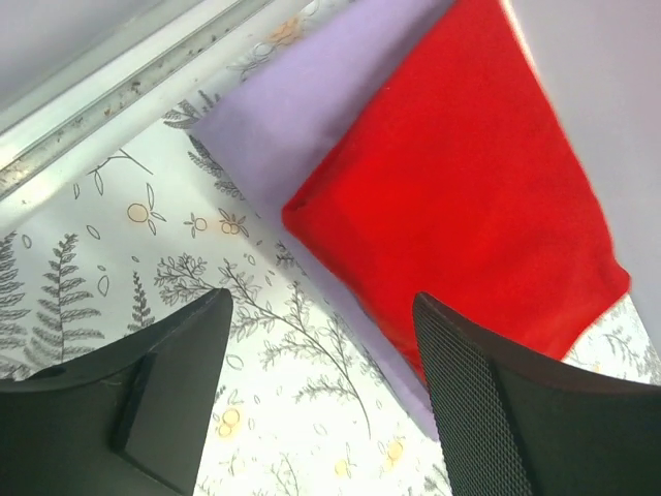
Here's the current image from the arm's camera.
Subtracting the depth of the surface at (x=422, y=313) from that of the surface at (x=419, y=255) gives 8.5cm.
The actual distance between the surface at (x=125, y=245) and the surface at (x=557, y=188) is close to 28.4cm.
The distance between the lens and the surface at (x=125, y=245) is 17.2cm.
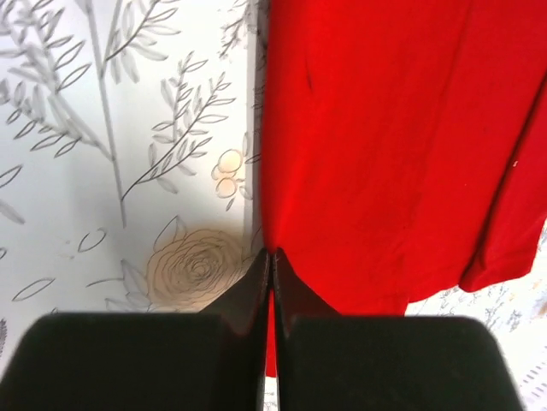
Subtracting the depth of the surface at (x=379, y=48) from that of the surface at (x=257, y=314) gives -5.5cm.
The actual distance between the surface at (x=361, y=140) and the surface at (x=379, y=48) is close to 3.7cm.
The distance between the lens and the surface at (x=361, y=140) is 14.6cm.
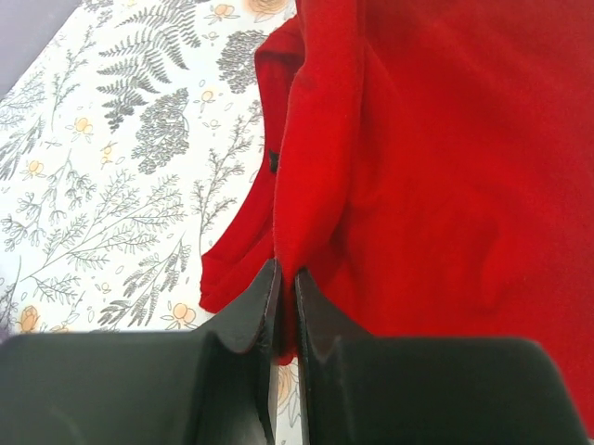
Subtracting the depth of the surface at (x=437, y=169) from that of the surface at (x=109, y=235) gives 8.6cm.
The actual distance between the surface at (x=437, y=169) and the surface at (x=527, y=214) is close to 4.8cm.
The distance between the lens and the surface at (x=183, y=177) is 27.1cm.
